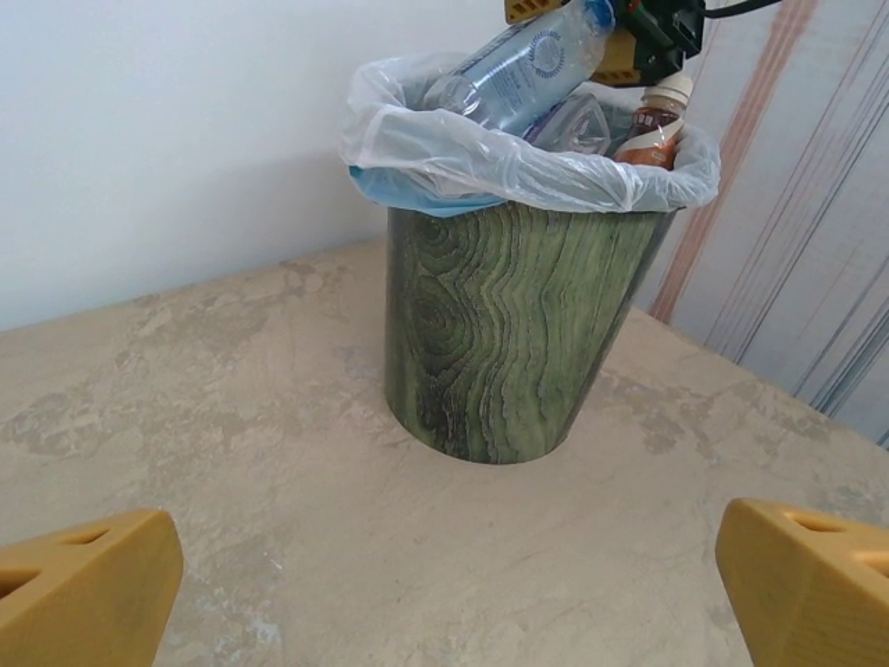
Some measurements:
Would a move to the left bring the gripper in line with the bin at (486, 335)?
a: No
b: Yes
a
Is the bin at (486, 335) still farther away than 600 millimeters along the line the tool tip is pointing?
a: No
b: Yes
a
